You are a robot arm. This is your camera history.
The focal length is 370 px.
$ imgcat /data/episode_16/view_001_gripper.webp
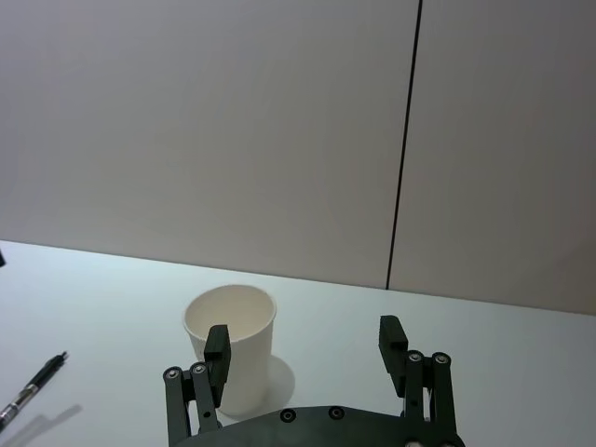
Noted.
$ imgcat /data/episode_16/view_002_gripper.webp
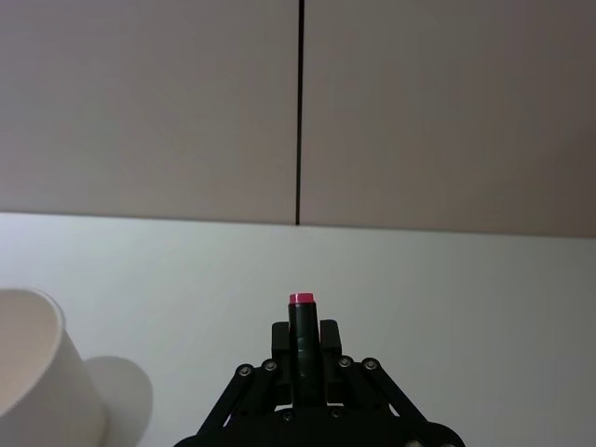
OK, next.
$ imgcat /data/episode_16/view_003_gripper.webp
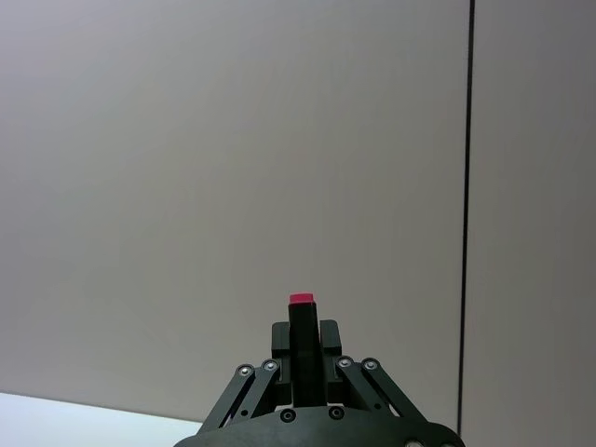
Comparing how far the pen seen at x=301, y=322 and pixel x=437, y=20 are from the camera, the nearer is the pen seen at x=301, y=322.
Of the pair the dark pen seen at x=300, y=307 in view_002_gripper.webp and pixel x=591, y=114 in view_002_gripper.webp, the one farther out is pixel x=591, y=114 in view_002_gripper.webp.
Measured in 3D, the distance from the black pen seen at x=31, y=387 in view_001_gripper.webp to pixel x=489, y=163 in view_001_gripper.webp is 0.59 meters.
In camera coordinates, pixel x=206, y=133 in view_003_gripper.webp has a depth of 0.40 meters.
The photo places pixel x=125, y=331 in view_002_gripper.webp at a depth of 0.32 meters.
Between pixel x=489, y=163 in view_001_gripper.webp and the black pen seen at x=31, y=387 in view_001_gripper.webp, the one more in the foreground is the black pen seen at x=31, y=387 in view_001_gripper.webp.
